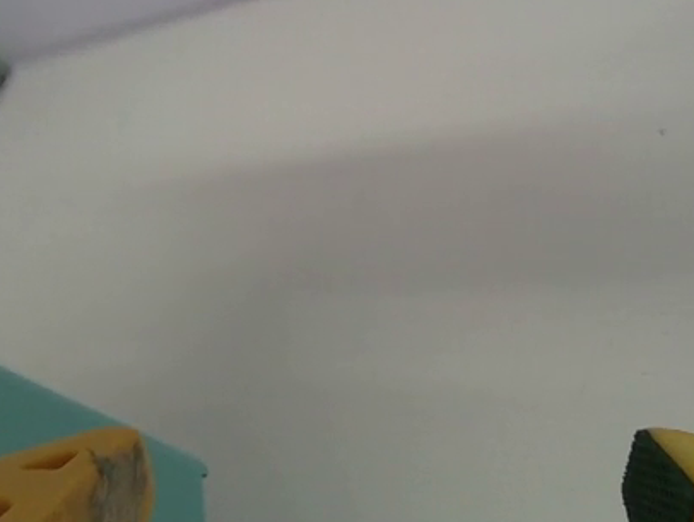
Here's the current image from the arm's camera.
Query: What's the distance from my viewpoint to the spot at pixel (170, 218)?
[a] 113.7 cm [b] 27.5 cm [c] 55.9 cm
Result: c
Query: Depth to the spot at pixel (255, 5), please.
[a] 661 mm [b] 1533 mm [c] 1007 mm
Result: a
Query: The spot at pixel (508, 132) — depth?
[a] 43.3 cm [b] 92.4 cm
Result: a
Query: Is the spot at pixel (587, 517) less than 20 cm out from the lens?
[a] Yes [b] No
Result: b
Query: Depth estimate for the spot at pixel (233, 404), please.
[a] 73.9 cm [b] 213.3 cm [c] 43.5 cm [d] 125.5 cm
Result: c
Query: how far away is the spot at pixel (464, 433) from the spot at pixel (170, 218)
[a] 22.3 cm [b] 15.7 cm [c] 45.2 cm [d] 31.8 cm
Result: d
